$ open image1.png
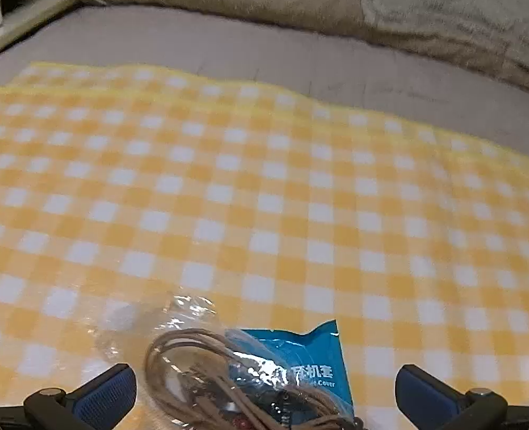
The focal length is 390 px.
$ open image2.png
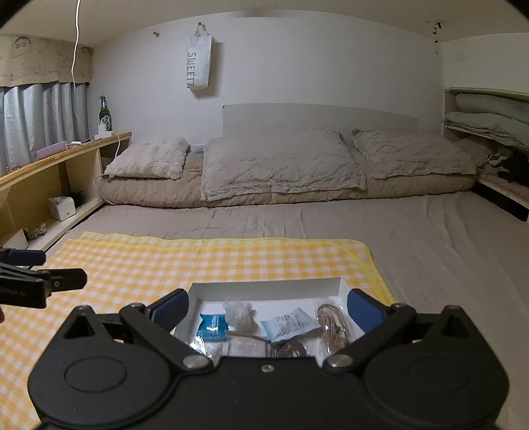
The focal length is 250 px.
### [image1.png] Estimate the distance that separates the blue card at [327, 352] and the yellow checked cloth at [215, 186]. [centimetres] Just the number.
15.5

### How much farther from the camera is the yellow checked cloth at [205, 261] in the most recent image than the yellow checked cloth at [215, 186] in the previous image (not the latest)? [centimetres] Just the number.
34.0

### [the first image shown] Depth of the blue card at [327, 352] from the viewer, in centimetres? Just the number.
20.2

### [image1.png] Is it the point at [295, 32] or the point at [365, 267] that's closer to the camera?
point at [365, 267]

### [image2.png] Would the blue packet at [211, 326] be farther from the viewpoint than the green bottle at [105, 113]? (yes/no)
no

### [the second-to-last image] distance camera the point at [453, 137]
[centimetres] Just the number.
40.5

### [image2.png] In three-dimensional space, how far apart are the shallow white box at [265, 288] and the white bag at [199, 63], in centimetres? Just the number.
110.3

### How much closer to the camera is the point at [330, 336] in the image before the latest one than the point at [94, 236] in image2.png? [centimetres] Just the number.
50.6

